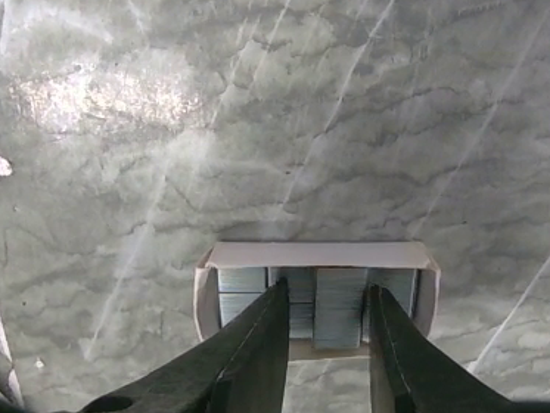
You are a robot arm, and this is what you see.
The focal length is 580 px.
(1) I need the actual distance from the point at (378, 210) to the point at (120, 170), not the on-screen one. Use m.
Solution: 0.063 m
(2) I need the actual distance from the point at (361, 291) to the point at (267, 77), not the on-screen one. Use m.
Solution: 0.060 m
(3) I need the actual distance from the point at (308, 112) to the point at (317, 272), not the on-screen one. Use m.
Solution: 0.041 m
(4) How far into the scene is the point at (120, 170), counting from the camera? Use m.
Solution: 0.144 m
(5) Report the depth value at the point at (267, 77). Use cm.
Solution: 13.2 cm
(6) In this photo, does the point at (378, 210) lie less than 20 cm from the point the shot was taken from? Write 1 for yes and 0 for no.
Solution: 1
